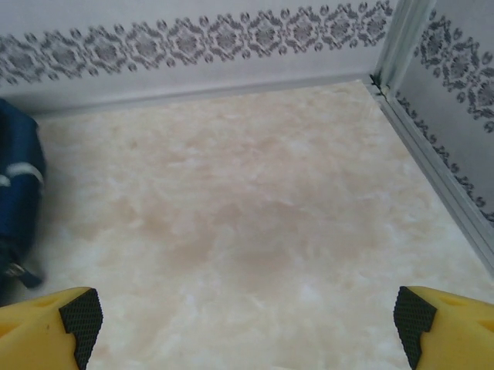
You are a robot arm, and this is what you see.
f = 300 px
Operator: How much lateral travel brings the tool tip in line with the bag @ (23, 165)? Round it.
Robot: Left by 23 cm.
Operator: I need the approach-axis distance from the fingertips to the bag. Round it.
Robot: 22 cm.
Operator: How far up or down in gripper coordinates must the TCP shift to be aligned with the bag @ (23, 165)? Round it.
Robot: Down by 4 cm.
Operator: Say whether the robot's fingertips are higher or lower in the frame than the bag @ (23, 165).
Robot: Lower.
